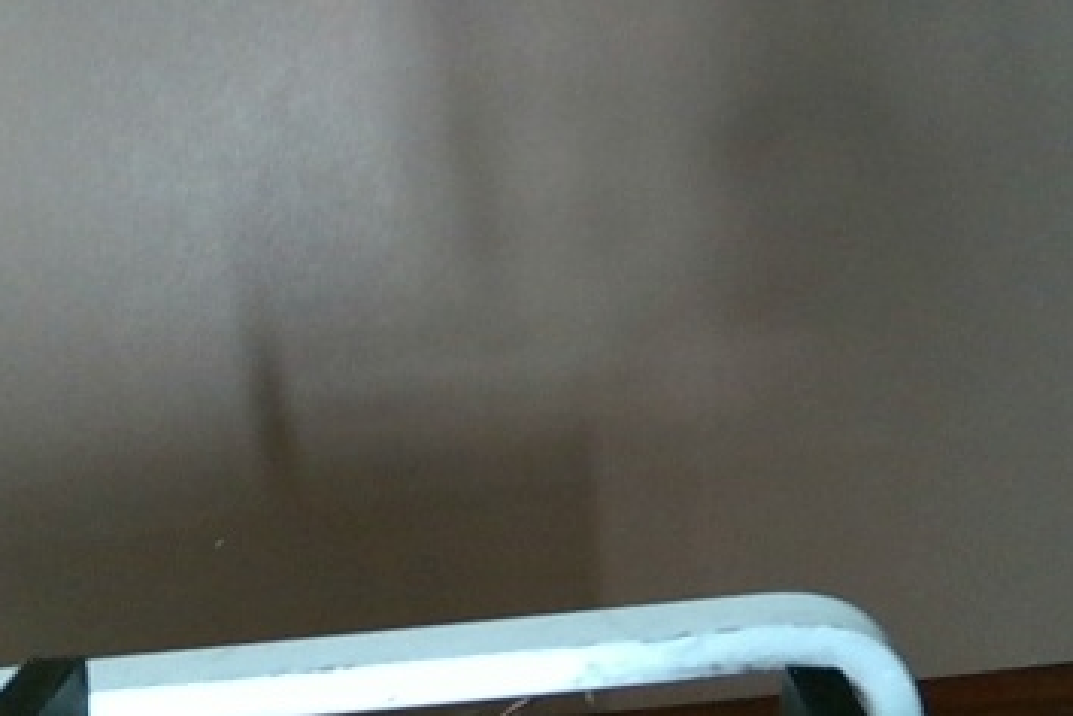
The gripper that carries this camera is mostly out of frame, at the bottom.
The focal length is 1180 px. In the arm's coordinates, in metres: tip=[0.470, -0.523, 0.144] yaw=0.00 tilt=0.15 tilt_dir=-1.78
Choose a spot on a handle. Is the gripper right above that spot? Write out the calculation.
Handle: at (413, 668)
Where the gripper would land: (438, 694)
Error right in the image ≈ -0.003 m
Error up in the image ≈ 0.005 m
Image right, in the arm's axes = (cos(yaw), sin(yaw)) = (cos(0.00), sin(0.00)) = (1.000, 0.000)
Image up, in the arm's axes = (-sin(yaw), cos(yaw)) = (0.000, 1.000)
Move = error right · image right + error up · image up = -0.003 · (1.000, 0.000) + 0.005 · (0.000, 1.000) = (-0.003, 0.005) m
Target = tip + move = (0.470, -0.523) + (-0.003, 0.005) = (0.467, -0.518) m
Distance to move = √((-0.003)² + 0.005²) = 0.006 m
Lined up (within 0.02 m)? 0.006 < 0.02, so yes
